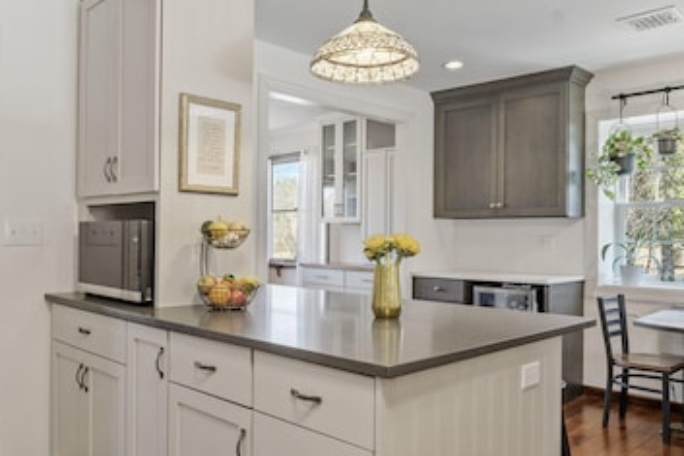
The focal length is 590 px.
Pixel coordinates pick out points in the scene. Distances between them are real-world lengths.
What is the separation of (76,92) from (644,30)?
332 centimetres

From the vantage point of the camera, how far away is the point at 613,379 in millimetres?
4194

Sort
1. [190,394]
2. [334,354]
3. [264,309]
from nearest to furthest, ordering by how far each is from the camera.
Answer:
1. [334,354]
2. [190,394]
3. [264,309]

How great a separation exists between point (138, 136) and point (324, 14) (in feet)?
4.73

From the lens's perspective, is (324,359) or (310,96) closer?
(324,359)

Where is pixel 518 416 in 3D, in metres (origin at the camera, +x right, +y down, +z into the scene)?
(0.54, 0.58, 1.82)

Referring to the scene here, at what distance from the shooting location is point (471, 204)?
5058 mm

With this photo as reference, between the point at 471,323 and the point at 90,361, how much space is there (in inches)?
63.8

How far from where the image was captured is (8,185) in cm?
273

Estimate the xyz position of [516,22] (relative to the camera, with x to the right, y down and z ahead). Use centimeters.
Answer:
(102, -121, 367)

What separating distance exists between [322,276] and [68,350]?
3277 millimetres

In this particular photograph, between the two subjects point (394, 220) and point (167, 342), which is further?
point (394, 220)

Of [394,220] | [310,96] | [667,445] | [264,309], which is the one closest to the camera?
[264,309]

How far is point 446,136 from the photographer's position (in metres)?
5.23

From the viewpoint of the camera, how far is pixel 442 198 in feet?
17.2

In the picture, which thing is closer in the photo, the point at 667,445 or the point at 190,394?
the point at 190,394

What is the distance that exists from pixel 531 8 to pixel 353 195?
8.60 ft

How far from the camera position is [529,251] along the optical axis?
5011 mm

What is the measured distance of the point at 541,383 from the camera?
6.38ft

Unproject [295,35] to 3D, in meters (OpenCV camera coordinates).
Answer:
(-0.30, -1.20, 3.81)

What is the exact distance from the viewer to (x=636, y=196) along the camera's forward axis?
15.2ft

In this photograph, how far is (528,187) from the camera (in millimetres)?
4736

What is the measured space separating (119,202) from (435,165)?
3.22 metres
